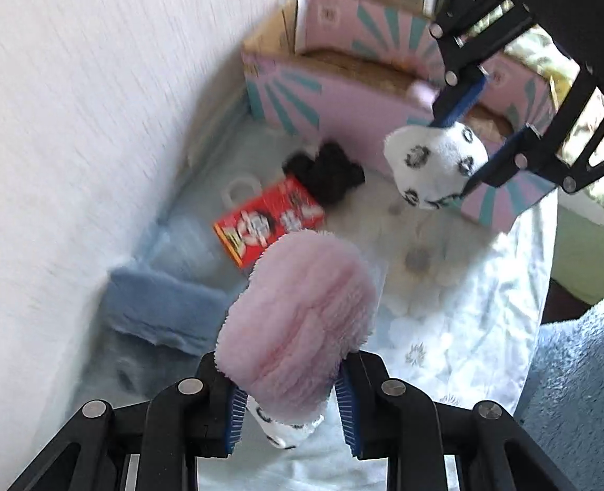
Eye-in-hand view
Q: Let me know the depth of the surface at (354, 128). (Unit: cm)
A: 30.8 cm.
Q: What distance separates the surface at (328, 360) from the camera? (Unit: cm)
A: 9.4 cm.
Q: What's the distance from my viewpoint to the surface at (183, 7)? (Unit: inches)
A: 8.0 in.
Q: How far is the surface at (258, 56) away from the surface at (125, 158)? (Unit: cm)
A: 15.8 cm.
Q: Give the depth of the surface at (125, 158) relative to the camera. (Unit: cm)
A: 23.8 cm.
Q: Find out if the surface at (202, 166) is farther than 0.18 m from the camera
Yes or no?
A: Yes.
